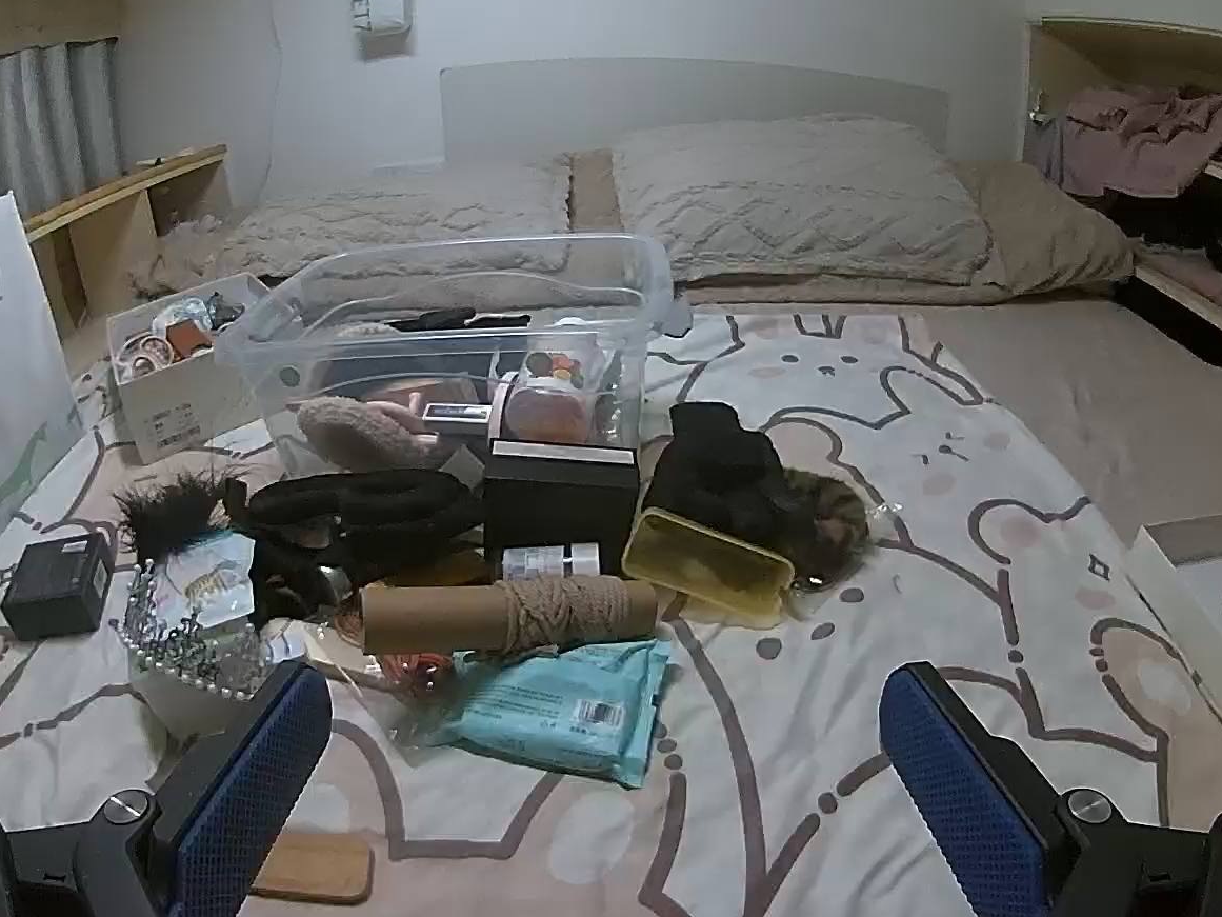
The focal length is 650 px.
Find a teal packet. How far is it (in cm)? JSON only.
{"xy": [572, 698], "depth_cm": 38.3}
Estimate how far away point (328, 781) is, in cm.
35.0
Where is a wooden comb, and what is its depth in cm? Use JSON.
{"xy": [315, 865], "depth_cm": 29.6}
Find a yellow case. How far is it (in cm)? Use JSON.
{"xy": [708, 578], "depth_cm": 46.0}
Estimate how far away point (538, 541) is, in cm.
48.9
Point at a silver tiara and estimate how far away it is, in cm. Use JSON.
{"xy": [193, 652], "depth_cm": 35.1}
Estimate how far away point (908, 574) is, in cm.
49.2
